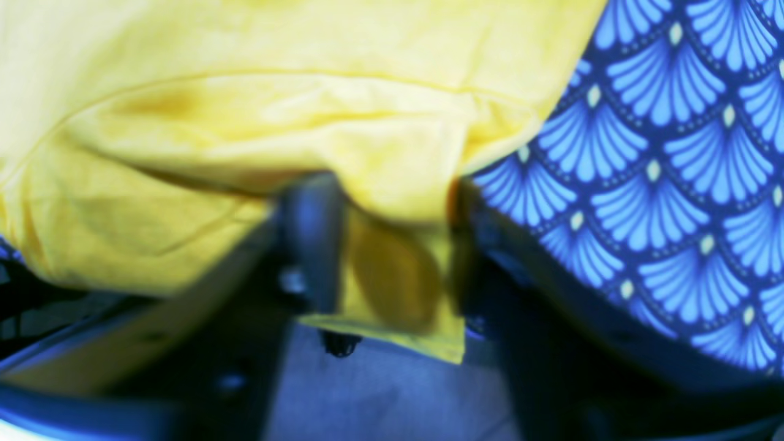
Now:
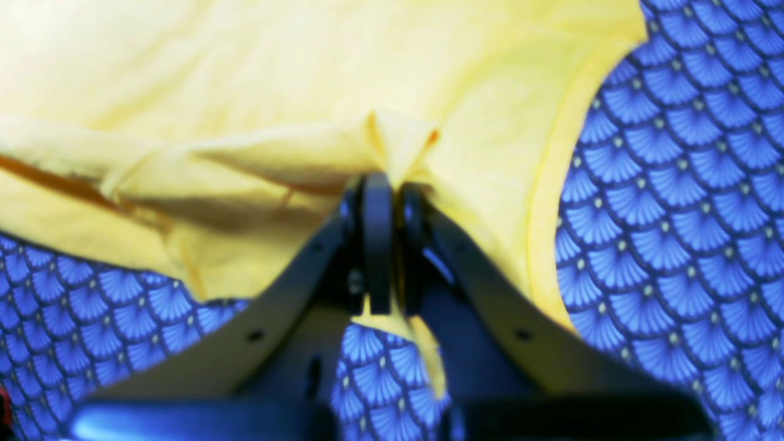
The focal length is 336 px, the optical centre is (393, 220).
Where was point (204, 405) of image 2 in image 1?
on the gripper
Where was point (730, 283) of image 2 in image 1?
out of view
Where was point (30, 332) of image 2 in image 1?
out of view
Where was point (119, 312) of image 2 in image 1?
out of view
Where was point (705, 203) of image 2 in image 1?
out of view
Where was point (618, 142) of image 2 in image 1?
out of view
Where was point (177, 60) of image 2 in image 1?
out of view
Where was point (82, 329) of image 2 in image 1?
out of view
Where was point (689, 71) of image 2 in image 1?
out of view
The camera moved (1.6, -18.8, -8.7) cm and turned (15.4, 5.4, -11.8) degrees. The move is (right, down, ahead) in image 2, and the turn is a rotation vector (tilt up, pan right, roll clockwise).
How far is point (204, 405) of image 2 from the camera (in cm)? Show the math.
Same point in image 1: it moves with the camera, so can't triangulate
Depth by eye ≈ 3.8 cm
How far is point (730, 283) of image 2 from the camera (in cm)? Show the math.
Same point in image 1: out of view, so can't triangulate
Depth by eye ≈ 19.5 cm
